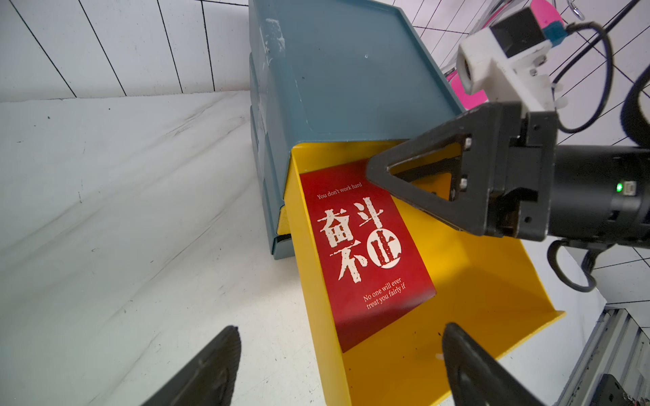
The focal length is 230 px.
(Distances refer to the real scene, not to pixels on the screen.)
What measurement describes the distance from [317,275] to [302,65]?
5.81 inches

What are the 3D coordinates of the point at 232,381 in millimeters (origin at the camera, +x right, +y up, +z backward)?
(-40, -65, -89)

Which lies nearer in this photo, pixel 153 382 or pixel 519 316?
pixel 519 316

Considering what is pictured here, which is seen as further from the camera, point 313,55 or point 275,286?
point 275,286

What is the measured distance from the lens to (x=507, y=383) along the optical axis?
0.064 m

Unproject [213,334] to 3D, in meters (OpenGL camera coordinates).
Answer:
(-0.140, -0.141, -0.262)

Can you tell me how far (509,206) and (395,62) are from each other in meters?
0.174

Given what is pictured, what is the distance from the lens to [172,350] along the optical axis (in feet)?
0.802

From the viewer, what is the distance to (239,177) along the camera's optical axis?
359mm

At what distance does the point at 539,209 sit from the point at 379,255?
4.48 inches

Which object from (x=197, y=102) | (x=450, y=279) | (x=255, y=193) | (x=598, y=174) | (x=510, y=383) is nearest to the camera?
(x=510, y=383)

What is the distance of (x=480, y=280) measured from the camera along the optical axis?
0.220m

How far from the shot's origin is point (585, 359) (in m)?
0.430

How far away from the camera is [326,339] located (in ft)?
0.445

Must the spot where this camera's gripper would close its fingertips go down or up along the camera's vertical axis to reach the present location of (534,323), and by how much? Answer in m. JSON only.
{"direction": "down", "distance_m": 0.035}

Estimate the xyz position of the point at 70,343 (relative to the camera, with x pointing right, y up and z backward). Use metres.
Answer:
(-0.258, -0.128, -0.222)

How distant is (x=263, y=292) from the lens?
29.8 cm

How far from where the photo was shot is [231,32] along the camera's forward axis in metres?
0.364

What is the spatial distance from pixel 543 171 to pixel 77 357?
39.9 cm

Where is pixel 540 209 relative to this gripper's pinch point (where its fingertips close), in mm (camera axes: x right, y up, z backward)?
(101, 48, -16)

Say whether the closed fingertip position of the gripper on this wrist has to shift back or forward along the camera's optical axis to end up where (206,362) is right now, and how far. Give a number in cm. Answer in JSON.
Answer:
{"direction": "back", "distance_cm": 2.3}

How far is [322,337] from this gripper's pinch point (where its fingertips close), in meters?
0.056

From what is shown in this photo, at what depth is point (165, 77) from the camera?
0.370 m

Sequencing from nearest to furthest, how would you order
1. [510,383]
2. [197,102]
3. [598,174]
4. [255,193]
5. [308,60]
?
[510,383] < [598,174] < [308,60] < [255,193] < [197,102]

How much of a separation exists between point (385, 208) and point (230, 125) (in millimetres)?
319

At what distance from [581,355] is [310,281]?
2.001 feet

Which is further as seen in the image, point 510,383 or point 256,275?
point 256,275
